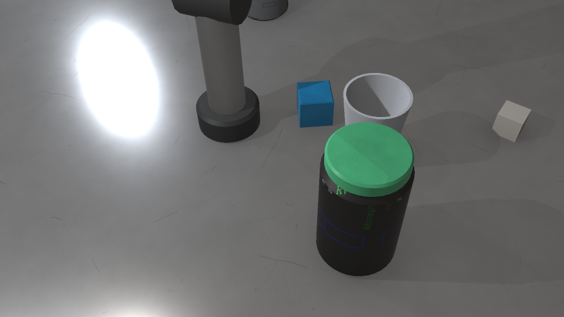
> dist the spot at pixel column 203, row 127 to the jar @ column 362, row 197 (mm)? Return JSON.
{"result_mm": 272}
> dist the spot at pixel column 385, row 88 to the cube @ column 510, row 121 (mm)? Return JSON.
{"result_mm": 159}
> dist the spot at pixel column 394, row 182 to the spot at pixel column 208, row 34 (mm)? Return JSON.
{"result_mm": 251}
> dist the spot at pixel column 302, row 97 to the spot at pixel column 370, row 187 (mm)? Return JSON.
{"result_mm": 242}
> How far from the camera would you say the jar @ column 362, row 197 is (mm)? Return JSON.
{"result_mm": 431}
